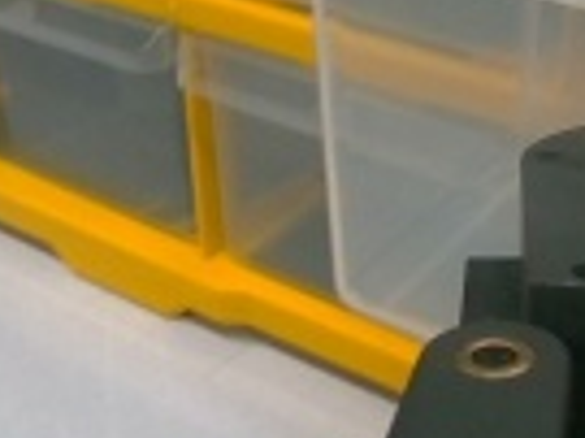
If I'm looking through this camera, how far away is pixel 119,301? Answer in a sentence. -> The distance from the camera to pixel 119,301 is 35.5 cm.
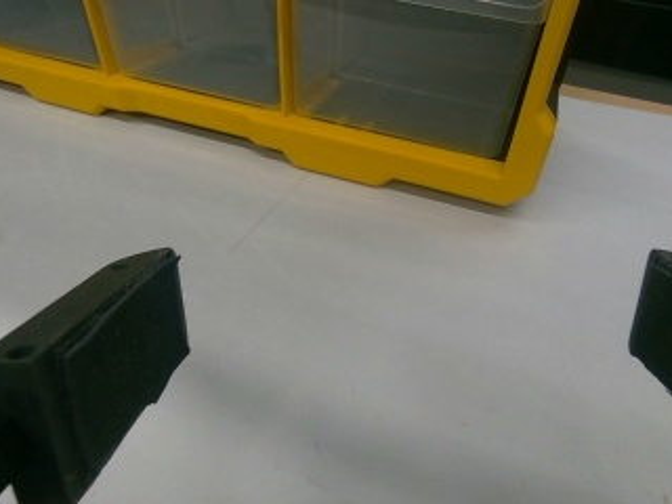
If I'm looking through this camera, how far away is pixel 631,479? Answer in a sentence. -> The distance from the camera to pixel 631,479 is 12.7 cm.
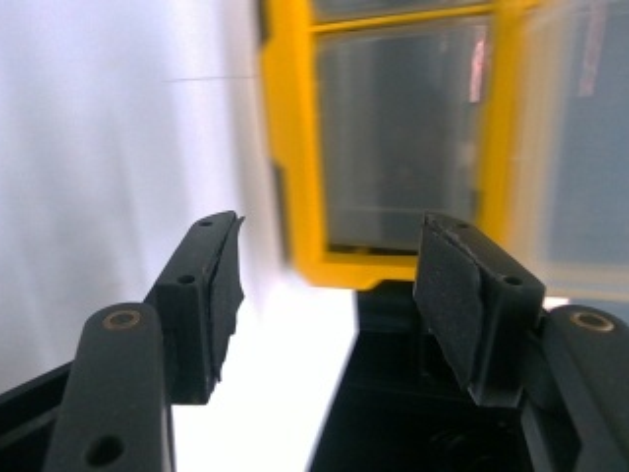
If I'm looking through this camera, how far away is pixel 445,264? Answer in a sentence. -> The distance from the camera to pixel 445,264 is 9.4 cm.
